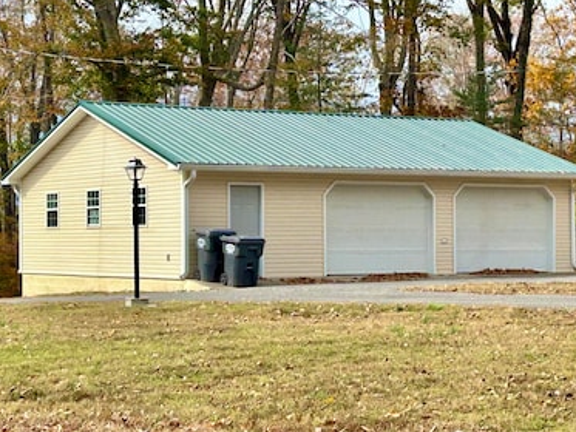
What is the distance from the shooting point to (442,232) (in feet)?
70.0

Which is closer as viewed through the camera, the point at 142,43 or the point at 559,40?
the point at 142,43

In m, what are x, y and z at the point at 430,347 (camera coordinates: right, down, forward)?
(1.32, 1.22, 9.24)

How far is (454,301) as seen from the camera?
13653 millimetres

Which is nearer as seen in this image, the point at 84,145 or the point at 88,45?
the point at 84,145

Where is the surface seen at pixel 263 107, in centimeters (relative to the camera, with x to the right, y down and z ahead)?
(-83, -364, 3338)

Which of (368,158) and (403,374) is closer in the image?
(403,374)

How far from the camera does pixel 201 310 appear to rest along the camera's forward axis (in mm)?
12982

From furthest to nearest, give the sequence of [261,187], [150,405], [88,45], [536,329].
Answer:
[88,45] > [261,187] > [536,329] > [150,405]

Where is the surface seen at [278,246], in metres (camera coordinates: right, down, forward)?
(-0.18, 0.59, 19.63)

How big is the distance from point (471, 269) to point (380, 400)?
50.0 feet

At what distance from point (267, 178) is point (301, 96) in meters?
15.7

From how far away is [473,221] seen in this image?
21814 mm

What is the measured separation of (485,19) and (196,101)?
1249cm

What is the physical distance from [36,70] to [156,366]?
25.4m

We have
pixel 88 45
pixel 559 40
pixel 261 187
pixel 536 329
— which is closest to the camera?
pixel 536 329

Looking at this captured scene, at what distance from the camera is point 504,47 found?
35111 mm

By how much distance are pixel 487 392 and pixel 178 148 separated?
42.4 feet

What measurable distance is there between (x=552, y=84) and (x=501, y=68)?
1881mm

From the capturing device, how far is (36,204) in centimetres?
2424

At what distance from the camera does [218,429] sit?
6264mm

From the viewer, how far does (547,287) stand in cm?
1598

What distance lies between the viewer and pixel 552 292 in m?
15.0
